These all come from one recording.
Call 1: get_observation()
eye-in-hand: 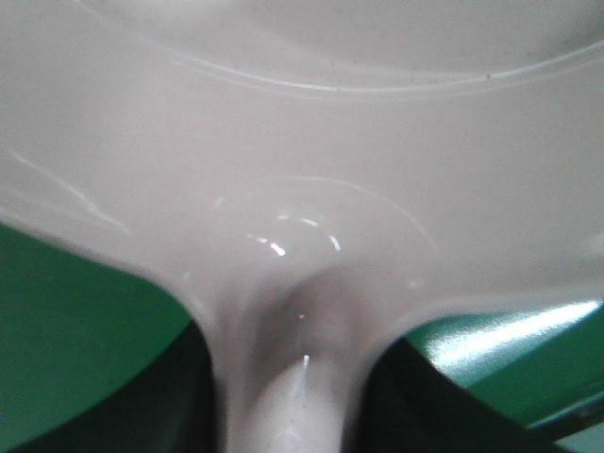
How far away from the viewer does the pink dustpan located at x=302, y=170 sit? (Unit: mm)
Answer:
150mm
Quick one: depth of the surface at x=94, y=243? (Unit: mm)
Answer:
155mm
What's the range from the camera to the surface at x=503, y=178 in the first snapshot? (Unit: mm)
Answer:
116mm
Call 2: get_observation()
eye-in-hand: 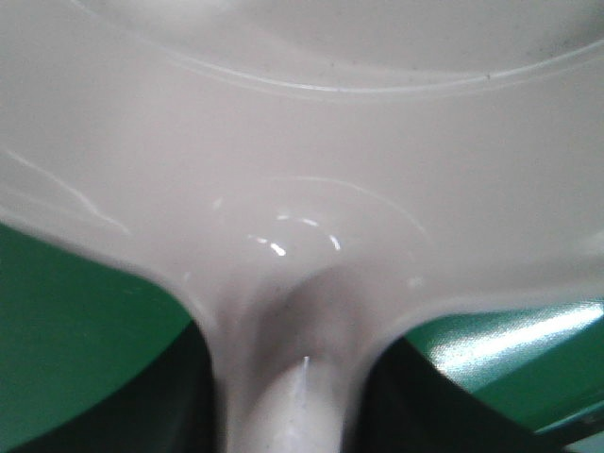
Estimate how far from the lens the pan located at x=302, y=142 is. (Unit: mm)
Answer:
132mm
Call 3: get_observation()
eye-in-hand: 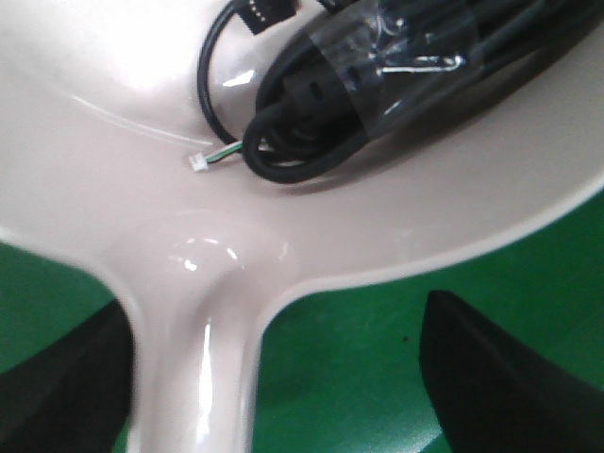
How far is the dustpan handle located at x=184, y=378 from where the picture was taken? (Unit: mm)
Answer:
116mm
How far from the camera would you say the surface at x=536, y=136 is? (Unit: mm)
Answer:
116mm
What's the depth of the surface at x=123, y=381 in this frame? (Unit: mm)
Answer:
99mm
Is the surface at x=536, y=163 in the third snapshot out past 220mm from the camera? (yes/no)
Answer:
no
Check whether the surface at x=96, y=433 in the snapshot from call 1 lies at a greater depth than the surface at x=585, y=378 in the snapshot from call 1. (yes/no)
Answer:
no
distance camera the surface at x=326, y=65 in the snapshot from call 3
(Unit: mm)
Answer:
125mm
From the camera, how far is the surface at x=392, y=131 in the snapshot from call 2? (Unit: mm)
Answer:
122mm
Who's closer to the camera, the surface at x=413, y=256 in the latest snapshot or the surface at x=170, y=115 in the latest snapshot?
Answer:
the surface at x=413, y=256 in the latest snapshot
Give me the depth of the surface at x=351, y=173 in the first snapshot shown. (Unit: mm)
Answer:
125mm
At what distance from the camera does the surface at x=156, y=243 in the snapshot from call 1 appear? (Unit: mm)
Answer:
127mm
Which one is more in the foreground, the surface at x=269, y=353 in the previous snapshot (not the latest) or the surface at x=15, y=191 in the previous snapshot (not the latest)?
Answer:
the surface at x=269, y=353 in the previous snapshot (not the latest)
